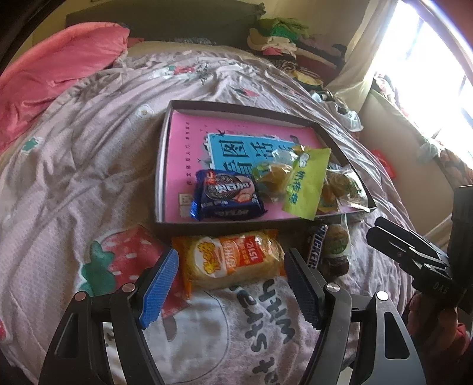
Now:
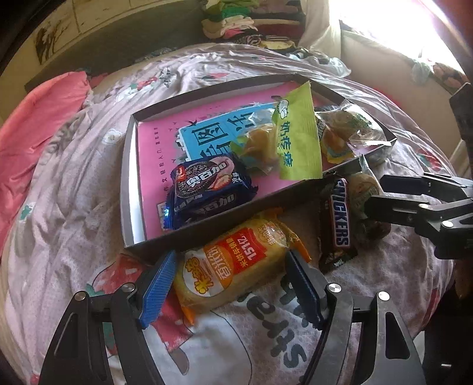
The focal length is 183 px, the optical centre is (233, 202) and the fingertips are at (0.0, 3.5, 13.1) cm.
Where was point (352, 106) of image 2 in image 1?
[352, 173]
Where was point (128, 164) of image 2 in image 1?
[161, 148]
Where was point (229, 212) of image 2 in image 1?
[245, 222]
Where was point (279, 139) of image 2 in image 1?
[292, 181]
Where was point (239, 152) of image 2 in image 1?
[256, 176]
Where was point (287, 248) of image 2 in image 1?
[278, 261]
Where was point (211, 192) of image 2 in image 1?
[235, 203]
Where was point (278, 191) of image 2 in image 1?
[282, 219]
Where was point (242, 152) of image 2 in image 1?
[259, 178]
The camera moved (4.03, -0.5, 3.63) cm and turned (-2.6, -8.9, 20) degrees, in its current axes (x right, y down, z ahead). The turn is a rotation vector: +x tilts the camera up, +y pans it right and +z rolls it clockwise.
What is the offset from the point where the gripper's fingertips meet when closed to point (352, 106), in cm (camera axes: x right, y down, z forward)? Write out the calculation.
Same point in image 1: (352, 173)
Lens distortion: too large to triangulate
Estimated depth: about 14.6 cm
Right of the camera: about 12.9 cm
Down from the camera: about -10.4 cm
From the fingertips = (right, down, depth) - fingertips = (12.9, -10.4, 14.6) - (0.0, 3.5, 13.1) = (12.9, -13.9, 1.5) cm
Between the fingers? no
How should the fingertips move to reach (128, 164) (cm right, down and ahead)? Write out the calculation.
Same point in image 1: (161, 148)
Lens distortion: too large to triangulate
Estimated depth: about 16.9 cm
Right of the camera: about -11.2 cm
Down from the camera: about -4.1 cm
From the fingertips = (right, down, depth) - fingertips = (-11.2, -4.1, 16.9) - (0.0, 3.5, 13.1) = (-11.2, -7.6, 3.8) cm
Between the fingers? no
